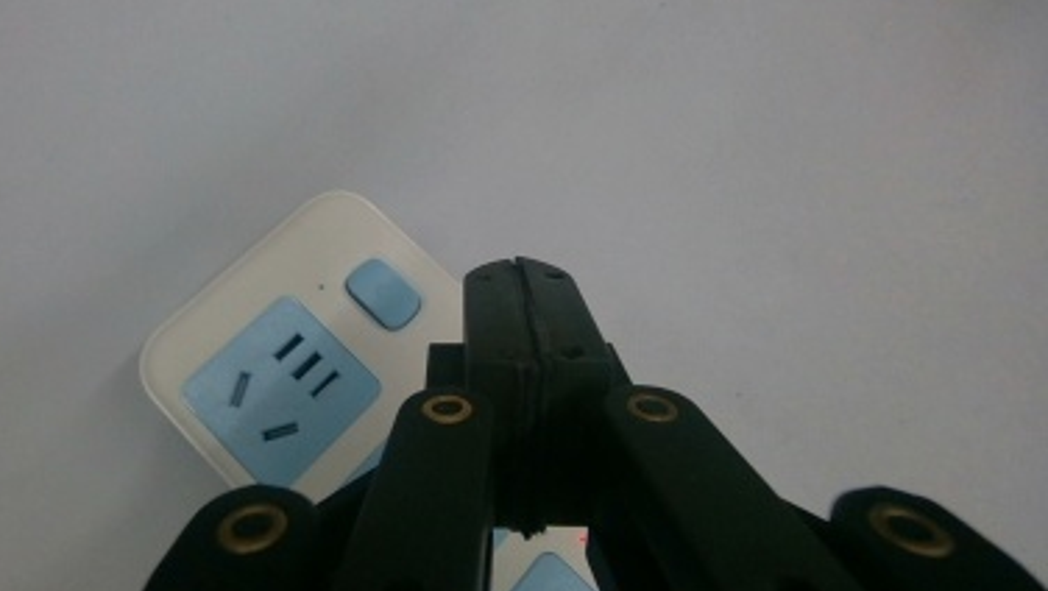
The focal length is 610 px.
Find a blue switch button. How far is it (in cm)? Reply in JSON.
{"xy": [383, 296], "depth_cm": 14.8}
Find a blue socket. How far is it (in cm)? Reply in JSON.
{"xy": [277, 388], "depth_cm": 13.9}
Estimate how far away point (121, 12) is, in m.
0.202
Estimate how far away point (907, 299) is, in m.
0.195
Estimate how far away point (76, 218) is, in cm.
17.8
